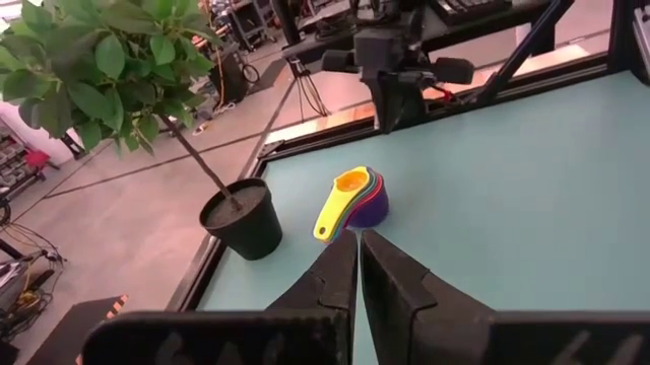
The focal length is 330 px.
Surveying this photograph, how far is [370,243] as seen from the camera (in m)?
0.09

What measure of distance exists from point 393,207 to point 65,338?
7.792ft

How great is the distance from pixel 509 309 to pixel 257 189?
1.291 ft

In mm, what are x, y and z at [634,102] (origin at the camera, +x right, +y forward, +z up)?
(472, 502, 128)

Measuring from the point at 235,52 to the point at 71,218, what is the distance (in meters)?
3.09

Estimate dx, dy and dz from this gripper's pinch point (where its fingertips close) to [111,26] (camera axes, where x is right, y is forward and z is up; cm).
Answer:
(-21.0, 19.0, 16.6)

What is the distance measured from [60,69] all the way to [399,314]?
0.38 metres

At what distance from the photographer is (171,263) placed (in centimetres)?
221.0

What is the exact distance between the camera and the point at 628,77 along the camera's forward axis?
1.808 ft

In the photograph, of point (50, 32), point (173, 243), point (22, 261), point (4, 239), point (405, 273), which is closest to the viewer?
point (405, 273)

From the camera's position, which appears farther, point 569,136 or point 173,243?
point 173,243

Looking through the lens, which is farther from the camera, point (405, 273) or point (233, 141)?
point (233, 141)

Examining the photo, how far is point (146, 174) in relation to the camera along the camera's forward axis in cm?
370.9

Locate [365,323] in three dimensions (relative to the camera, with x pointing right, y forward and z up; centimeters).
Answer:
(4.3, 38.3, -16.1)

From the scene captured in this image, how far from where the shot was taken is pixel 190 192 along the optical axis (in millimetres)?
2941

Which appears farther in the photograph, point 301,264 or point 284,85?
point 284,85

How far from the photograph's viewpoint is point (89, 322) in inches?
77.84

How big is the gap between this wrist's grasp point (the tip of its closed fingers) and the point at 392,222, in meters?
0.40

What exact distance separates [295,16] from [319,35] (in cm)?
12.9

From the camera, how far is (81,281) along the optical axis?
2.45 meters

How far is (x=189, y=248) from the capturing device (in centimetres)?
225.8

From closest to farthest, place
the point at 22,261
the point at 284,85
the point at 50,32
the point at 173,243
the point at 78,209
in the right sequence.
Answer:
1. the point at 50,32
2. the point at 173,243
3. the point at 22,261
4. the point at 78,209
5. the point at 284,85

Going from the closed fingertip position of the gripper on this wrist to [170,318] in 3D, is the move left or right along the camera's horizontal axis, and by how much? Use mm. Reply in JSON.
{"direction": "left", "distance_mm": 27}

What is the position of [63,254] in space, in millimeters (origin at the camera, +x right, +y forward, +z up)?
(-2354, 2896, -616)

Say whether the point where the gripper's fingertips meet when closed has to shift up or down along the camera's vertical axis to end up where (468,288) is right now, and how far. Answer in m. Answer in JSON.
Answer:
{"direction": "down", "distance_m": 0.097}

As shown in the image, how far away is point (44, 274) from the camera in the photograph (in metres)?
2.68

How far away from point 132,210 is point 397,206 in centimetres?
325.9
